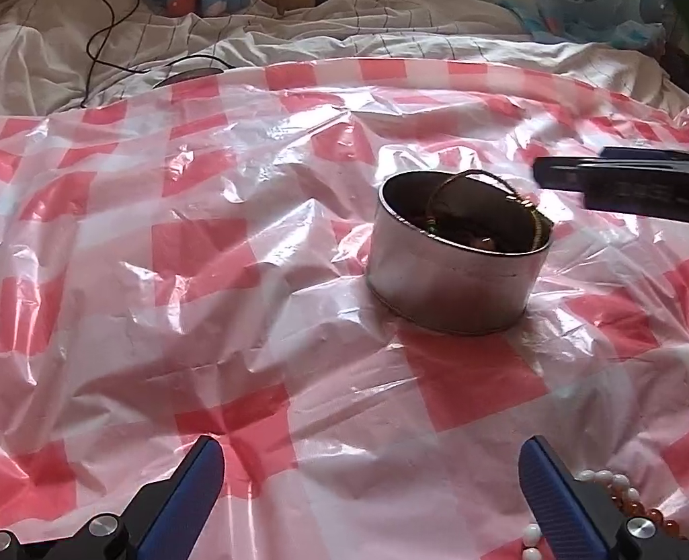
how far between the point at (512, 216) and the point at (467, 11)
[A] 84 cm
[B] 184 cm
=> [A] 84 cm
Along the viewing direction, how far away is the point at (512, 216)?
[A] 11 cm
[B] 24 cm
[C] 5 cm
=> [B] 24 cm
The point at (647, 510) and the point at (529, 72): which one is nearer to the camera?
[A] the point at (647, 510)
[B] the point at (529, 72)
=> [A] the point at (647, 510)
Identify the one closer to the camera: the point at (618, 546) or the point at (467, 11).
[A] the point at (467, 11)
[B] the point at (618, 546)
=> [B] the point at (618, 546)
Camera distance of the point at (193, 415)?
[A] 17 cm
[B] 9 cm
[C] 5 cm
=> [A] 17 cm
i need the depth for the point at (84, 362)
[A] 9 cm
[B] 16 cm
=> [B] 16 cm
